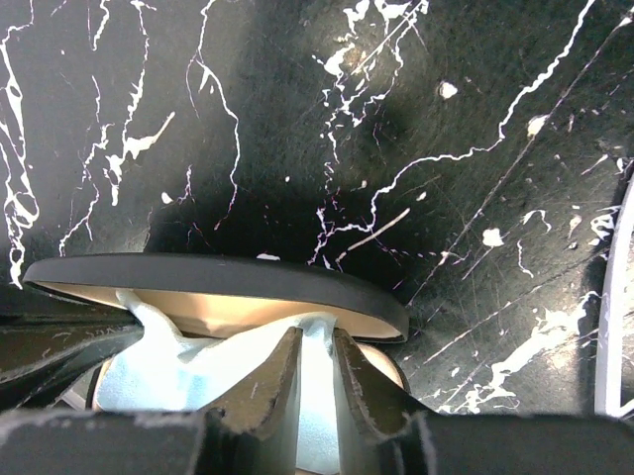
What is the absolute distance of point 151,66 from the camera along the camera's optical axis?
151 mm

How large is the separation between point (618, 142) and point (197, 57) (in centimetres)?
13.7

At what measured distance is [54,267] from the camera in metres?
0.140

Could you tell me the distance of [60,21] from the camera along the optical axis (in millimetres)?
158

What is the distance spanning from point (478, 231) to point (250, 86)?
0.094 metres

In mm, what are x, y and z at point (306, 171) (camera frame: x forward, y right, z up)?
(144, -5, 26)

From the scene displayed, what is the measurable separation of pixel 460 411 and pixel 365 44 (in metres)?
0.149

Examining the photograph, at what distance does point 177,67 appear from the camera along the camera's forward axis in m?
0.146

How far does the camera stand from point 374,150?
0.429ft

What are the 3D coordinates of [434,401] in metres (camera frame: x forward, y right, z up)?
(0.169, 0.050, -0.070)

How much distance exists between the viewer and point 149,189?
0.181m

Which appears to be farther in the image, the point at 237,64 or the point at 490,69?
the point at 237,64

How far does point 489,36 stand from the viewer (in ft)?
0.341

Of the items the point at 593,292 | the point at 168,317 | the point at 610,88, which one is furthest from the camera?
the point at 168,317

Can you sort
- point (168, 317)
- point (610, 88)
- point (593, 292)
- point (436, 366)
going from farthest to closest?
point (168, 317)
point (436, 366)
point (593, 292)
point (610, 88)

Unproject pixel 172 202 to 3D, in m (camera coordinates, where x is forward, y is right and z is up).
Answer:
(0.178, -0.068, 0.018)

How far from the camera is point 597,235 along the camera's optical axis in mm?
115

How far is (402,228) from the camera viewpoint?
0.456 ft

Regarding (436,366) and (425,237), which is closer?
(425,237)

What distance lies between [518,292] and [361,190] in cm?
6.5

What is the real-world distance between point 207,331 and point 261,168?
0.086 m

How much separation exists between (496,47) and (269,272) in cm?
8.9

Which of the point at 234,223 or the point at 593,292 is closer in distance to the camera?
the point at 593,292
